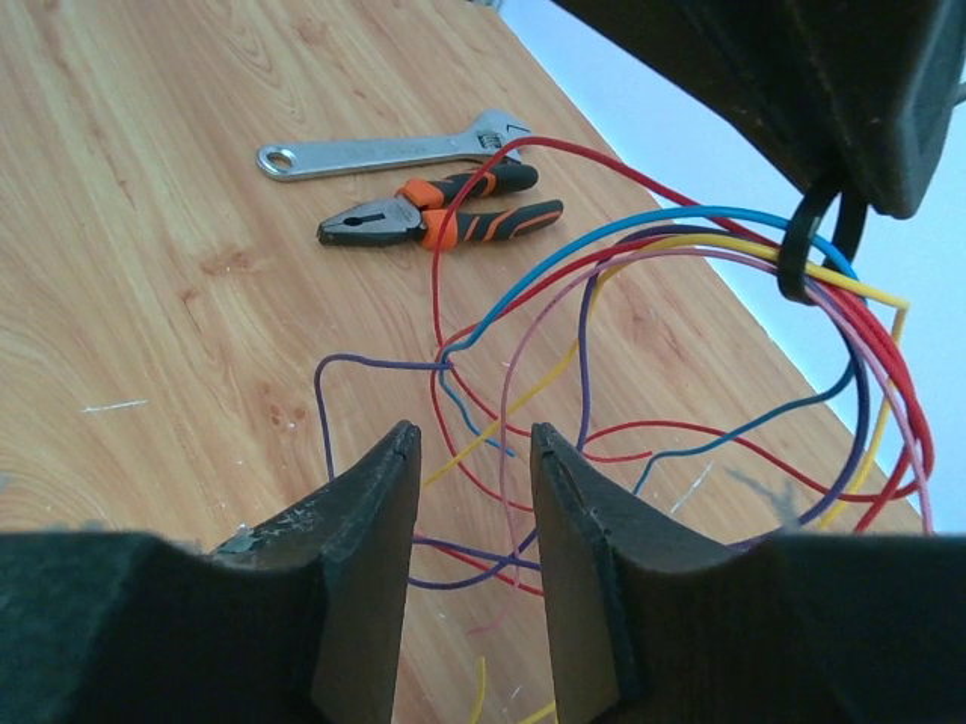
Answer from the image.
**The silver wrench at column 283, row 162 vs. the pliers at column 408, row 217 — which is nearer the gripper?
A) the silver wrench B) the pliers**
B

